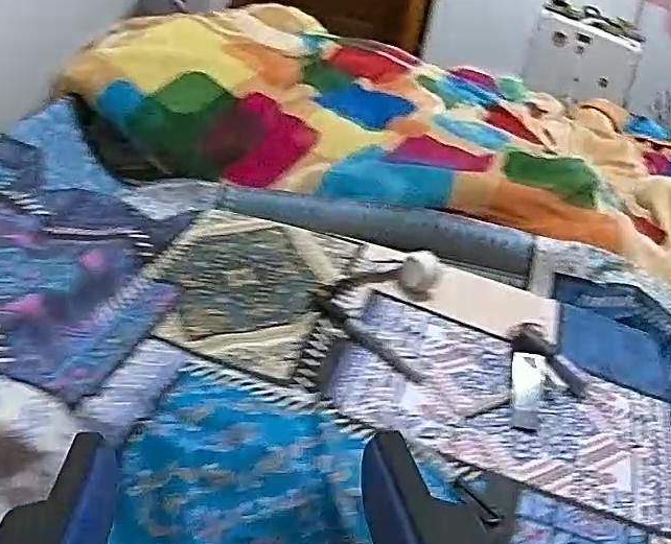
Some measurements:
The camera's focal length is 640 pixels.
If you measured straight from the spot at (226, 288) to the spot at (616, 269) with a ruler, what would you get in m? 0.461
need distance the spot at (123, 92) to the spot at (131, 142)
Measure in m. 0.072
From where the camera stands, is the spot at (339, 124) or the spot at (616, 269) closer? spot at (616, 269)
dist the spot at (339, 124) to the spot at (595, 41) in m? 1.300
